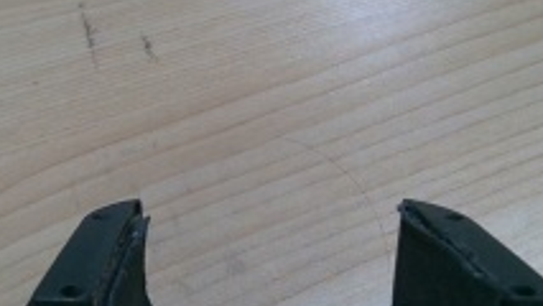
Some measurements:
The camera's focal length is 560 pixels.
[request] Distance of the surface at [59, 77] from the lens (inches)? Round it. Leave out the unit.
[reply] 8
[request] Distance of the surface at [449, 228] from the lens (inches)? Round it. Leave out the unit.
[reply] 4
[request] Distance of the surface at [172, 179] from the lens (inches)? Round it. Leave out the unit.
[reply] 7
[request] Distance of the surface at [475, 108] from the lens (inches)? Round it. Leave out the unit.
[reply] 8
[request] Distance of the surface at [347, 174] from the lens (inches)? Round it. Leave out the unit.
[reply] 7
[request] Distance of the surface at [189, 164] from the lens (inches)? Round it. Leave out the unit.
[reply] 7
